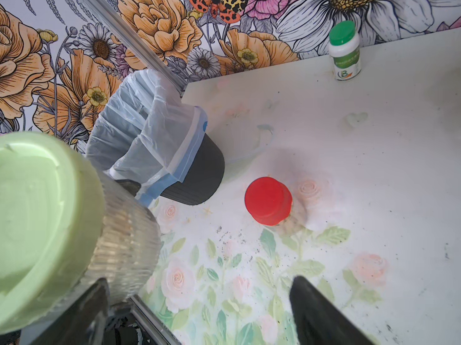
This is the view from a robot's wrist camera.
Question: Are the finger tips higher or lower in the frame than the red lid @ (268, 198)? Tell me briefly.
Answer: In the frame, the finger tips appear lower than the red lid @ (268, 198).

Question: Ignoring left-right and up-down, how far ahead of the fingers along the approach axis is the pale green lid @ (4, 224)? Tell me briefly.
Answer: 0.8 cm ahead.

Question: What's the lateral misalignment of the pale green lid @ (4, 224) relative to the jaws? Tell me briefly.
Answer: Best guess: 8.7 cm to the left.

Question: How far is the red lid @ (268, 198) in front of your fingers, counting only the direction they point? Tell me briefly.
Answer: 20.8 cm ahead.

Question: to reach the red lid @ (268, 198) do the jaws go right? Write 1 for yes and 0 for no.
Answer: 1

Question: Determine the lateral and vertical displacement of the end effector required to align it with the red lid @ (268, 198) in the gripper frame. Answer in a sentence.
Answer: Move the gripper 10.5 cm to the right and 10.0 cm down.

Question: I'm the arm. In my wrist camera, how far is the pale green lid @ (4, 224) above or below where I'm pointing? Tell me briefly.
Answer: You need 2.5 cm up.

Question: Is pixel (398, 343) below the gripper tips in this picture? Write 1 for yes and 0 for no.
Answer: 1.

